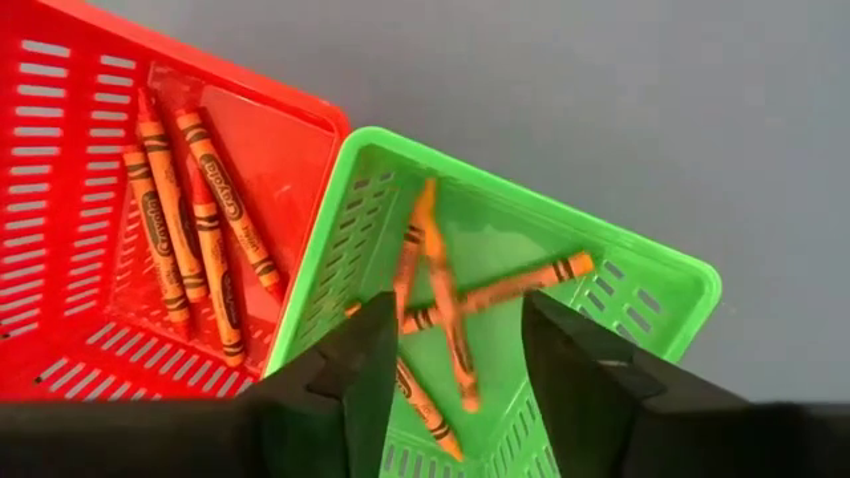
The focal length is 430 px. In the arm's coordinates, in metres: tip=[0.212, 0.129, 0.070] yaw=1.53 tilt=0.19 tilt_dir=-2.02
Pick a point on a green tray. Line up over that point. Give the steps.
Green tray: pixel (519, 266)
Where the gripper would land: (479, 234)
Offset right in the picture ≈ 0.017 m
Offset up in the picture ≈ -0.012 m
Picture right, in the arm's axes = (cos(yaw), sin(yaw)) = (cos(1.53), sin(1.53)) = (0.041, 0.999)
Picture up, in the arm's axes = (-sin(yaw), cos(yaw)) = (-0.999, 0.041)
Move = offset right * picture right + offset up * picture up = 0.017 * (0.041, 0.999) + (-0.012) * (-0.999, 0.041) = (0.013, 0.016) m
Target = tip + move = (0.212, 0.129) + (0.013, 0.016) = (0.225, 0.145) m
Distance to move = sqrt(0.013^2 + 0.016^2) = 0.021 m
Already lined up (within 0.02 m)? 0.021 >= 0.02, so no
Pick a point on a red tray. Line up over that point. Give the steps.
Red tray: pixel (120, 226)
Where the gripper would land: (479, 234)
Offset right in the picture ≈ -0.161 m
Offset up in the picture ≈ -0.003 m
Picture right, in the arm's axes = (cos(yaw), sin(yaw)) = (cos(1.53), sin(1.53)) = (0.041, 0.999)
Picture up, in the arm's axes = (-sin(yaw), cos(yaw)) = (-0.999, 0.041)
Move = offset right * picture right + offset up * picture up = -0.161 * (0.041, 0.999) + (-0.003) * (-0.999, 0.041) = (-0.004, -0.161) m
Target = tip + move = (0.212, 0.129) + (-0.004, -0.161) = (0.208, -0.032) m
Distance to move = sqrt((-0.004)^2 + (-0.161)^2) = 0.161 m
Already lined up (within 0.02 m)? 0.161 >= 0.02, so no
